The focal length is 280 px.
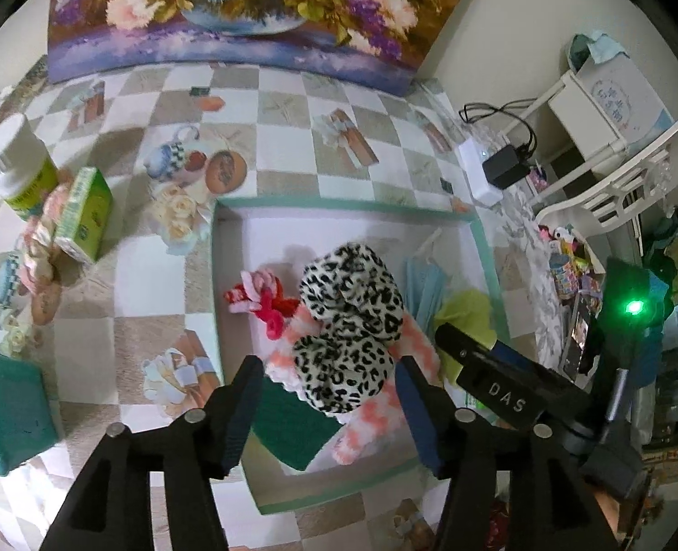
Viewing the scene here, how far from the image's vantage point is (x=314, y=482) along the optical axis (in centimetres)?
17.8

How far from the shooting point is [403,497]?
0.199 metres

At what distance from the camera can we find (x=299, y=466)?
15.7 cm

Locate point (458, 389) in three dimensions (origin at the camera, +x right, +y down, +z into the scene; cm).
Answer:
(12.7, 11.8, 25.8)

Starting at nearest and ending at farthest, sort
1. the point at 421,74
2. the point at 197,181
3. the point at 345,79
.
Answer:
the point at 197,181 → the point at 345,79 → the point at 421,74

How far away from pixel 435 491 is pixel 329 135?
40.6cm

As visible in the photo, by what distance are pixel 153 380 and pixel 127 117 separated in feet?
0.912

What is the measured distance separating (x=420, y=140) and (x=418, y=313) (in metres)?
0.275

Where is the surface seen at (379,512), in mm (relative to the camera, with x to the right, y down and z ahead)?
(40, 214, 185)

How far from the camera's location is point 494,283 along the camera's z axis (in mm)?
299

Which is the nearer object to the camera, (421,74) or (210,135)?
(210,135)

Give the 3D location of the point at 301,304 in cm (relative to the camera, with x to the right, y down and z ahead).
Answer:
(-2.4, 1.9, 17.9)

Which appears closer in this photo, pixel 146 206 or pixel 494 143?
pixel 146 206

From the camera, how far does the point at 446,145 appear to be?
1.307 feet

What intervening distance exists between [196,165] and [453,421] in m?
0.272

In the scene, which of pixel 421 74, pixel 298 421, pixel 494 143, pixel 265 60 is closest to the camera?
pixel 298 421

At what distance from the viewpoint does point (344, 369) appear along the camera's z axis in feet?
0.461

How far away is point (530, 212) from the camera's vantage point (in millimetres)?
477

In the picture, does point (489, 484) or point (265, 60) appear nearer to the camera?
point (489, 484)

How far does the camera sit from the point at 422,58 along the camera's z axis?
1.117ft

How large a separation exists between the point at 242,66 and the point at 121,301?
337 millimetres

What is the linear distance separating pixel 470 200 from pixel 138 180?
41.9cm

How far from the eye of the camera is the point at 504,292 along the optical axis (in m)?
0.345
